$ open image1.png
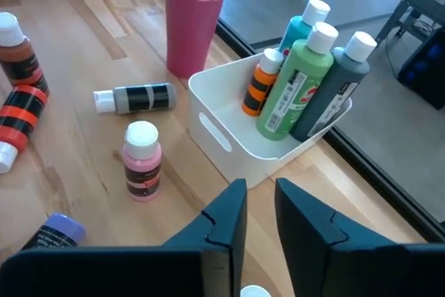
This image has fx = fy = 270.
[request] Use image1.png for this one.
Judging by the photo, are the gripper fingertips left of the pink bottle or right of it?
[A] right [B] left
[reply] [A]
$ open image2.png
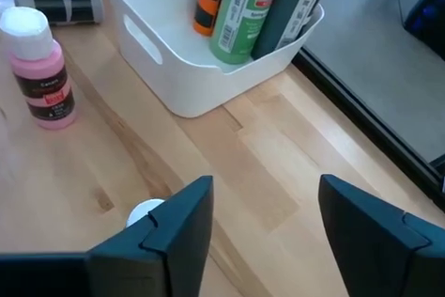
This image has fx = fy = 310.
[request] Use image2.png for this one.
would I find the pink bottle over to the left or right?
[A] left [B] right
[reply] [A]
